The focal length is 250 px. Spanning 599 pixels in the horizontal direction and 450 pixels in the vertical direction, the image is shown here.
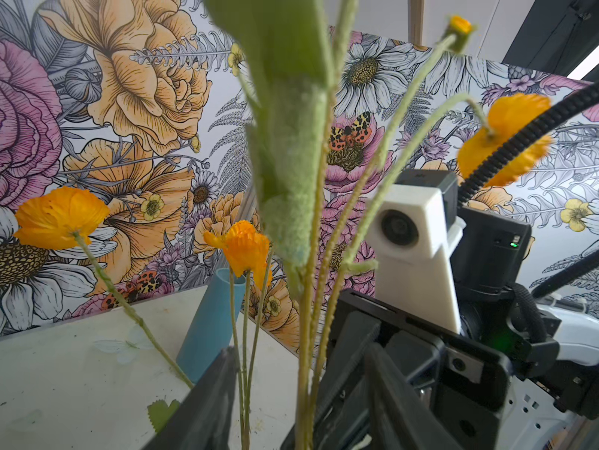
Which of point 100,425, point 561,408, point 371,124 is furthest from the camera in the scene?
point 371,124

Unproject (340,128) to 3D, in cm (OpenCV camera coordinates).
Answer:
(13.5, -29.7, 81.3)

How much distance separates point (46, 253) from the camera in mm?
482

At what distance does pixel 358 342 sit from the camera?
0.136 metres

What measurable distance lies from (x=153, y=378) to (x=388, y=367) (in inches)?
23.20

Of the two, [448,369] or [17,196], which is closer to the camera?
[448,369]

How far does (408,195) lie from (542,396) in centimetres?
42.8

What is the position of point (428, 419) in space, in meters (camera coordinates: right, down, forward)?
(0.031, 0.044, 0.063)

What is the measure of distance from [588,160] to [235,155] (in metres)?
0.909

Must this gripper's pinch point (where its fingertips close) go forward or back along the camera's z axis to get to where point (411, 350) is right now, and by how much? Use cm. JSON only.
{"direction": "forward", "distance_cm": 3.1}

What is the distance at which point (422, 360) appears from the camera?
0.121m

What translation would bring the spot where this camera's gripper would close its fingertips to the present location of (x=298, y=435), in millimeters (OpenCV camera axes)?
(0, 28, 4)

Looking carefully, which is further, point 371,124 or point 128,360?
point 371,124

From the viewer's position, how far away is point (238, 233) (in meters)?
0.256

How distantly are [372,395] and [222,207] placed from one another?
81.5cm

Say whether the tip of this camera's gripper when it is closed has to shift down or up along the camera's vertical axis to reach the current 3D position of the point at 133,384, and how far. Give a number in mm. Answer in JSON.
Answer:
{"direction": "down", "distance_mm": 231}

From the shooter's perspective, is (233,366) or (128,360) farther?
(128,360)

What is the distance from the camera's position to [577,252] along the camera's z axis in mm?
586

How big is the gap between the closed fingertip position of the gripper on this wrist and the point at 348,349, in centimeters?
4.8

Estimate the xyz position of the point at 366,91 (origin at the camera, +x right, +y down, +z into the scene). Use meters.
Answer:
(0.213, -0.394, 0.781)

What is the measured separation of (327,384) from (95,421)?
492mm

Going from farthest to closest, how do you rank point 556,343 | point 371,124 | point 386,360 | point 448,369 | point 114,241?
1. point 371,124
2. point 114,241
3. point 556,343
4. point 448,369
5. point 386,360

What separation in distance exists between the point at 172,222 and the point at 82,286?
0.228 meters

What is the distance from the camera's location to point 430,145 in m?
0.709

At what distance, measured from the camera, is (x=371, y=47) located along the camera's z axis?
77.5 centimetres

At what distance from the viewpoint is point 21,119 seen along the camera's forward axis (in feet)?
1.253

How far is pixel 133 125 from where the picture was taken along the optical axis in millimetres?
515
